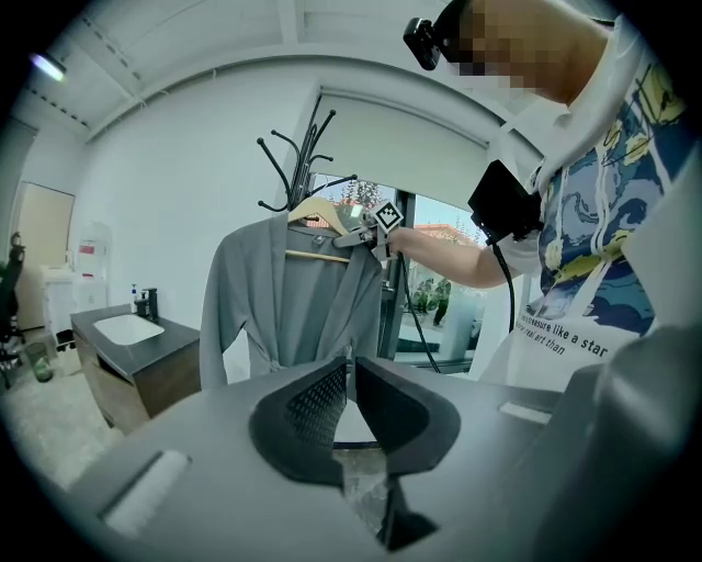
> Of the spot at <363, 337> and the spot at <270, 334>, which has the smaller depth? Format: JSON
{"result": "spot at <270, 334>"}
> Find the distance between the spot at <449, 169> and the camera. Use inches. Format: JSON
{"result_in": 39.4}
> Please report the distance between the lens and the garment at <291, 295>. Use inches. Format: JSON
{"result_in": 16.7}
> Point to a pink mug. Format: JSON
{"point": null}
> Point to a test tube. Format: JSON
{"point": null}
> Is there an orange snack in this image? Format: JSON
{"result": false}
